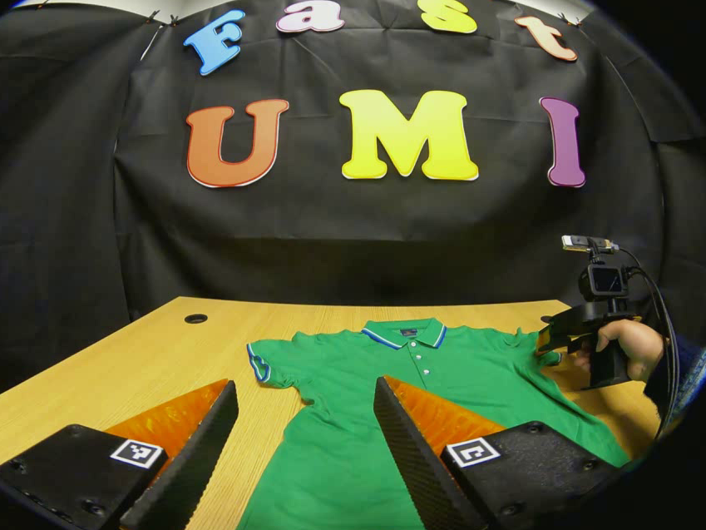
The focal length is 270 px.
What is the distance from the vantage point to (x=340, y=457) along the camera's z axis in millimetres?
208

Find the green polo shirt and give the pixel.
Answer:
(365, 419)

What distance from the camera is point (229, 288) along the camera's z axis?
65.8 centimetres

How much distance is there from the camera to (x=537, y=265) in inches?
25.79

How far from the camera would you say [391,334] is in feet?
1.61

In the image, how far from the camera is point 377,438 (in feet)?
0.78

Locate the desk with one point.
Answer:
[116, 378]

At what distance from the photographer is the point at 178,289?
2.173 ft
